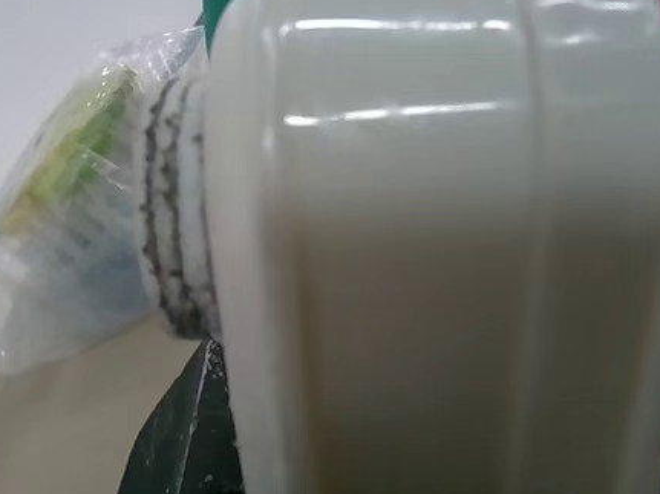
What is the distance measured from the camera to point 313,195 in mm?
51

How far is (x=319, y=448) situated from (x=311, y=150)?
2.8cm

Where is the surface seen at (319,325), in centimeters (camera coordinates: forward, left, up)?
(5.4, 0.1, -0.7)

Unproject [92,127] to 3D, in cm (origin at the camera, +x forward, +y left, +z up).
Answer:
(51.1, 20.4, 10.3)

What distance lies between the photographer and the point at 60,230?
0.470 m

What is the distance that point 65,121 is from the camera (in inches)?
21.17

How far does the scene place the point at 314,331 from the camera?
0.178 feet

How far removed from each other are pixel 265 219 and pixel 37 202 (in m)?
0.472

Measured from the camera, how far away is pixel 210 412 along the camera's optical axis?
6.7 cm

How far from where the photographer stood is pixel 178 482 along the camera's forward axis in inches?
2.37

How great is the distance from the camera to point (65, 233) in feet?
1.545

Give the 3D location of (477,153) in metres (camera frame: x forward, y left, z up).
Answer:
(0.051, -0.012, 0.008)

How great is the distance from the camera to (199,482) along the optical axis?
0.060 metres

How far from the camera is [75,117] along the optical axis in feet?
1.733
